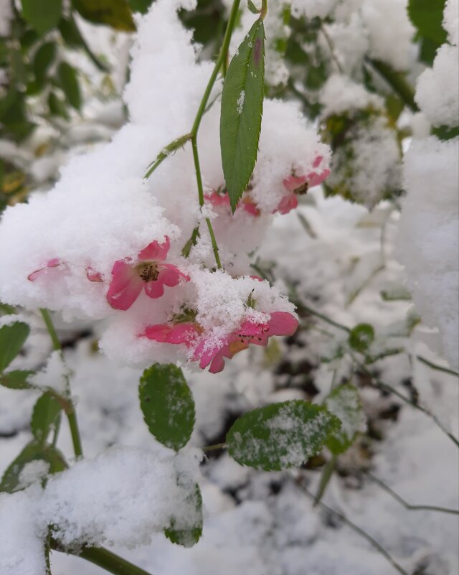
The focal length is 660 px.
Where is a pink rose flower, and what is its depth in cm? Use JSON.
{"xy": [243, 339], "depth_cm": 17.5}
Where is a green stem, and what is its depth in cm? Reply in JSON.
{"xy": [64, 400], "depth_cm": 23.0}
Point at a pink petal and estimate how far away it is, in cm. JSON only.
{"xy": [123, 286], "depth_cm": 17.5}
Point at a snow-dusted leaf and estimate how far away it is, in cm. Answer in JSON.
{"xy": [242, 113], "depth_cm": 17.2}
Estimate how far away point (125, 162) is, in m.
0.199
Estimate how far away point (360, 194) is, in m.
0.279
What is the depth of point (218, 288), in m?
0.171
